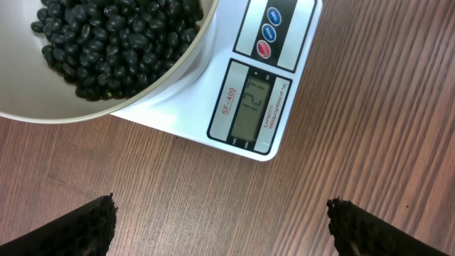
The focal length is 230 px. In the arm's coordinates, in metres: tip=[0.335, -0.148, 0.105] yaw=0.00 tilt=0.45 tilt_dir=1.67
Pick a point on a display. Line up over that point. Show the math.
Display: pixel (250, 114)
Going straight down, the gripper lands at: (232, 165)
Error right in the picture ≈ 0.014 m
Error up in the picture ≈ 0.044 m
Picture right, in the arm's axes = (cos(yaw), sin(yaw)) = (cos(0.00), sin(0.00)) = (1.000, 0.000)
Picture up, in the arm's axes = (-sin(yaw), cos(yaw)) = (0.000, 1.000)
Move = error right * picture right + error up * picture up = 0.014 * (1.000, 0.000) + 0.044 * (0.000, 1.000) = (0.014, 0.044) m
New position = tip + move = (0.335, -0.148) + (0.014, 0.044) = (0.349, -0.104) m
Distance to move = sqrt(0.014^2 + 0.044^2) = 0.046 m
Lined up already (within 0.02 m)? 0.046 >= 0.02, so no
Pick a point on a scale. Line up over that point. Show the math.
Scale: pixel (223, 109)
Going straight down, the gripper lands at: (232, 165)
Error right in the picture ≈ -0.008 m
Error up in the picture ≈ 0.049 m
Picture right, in the arm's axes = (cos(yaw), sin(yaw)) = (cos(0.00), sin(0.00)) = (1.000, 0.000)
Picture up, in the arm's axes = (-sin(yaw), cos(yaw)) = (0.000, 1.000)
Move = error right * picture right + error up * picture up = -0.008 * (1.000, 0.000) + 0.049 * (0.000, 1.000) = (-0.008, 0.049) m
New position = tip + move = (0.335, -0.148) + (-0.008, 0.049) = (0.327, -0.099) m
Distance to move = sqrt((-0.008)^2 + 0.049^2) = 0.050 m
Lined up already (within 0.02 m)? 0.050 >= 0.02, so no
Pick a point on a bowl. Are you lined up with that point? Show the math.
Bowl: pixel (40, 100)
Going straight down, the gripper lands at: (232, 165)
Error right in the picture ≈ -0.117 m
Error up in the picture ≈ 0.049 m
Picture right, in the arm's axes = (cos(yaw), sin(yaw)) = (cos(0.00), sin(0.00)) = (1.000, 0.000)
Picture up, in the arm's axes = (-sin(yaw), cos(yaw)) = (0.000, 1.000)
Move = error right * picture right + error up * picture up = -0.117 * (1.000, 0.000) + 0.049 * (0.000, 1.000) = (-0.117, 0.049) m
New position = tip + move = (0.335, -0.148) + (-0.117, 0.049) = (0.218, -0.099) m
Distance to move = sqrt((-0.117)^2 + 0.049^2) = 0.127 m
Lined up (within 0.02 m)? 0.127 >= 0.02, so no
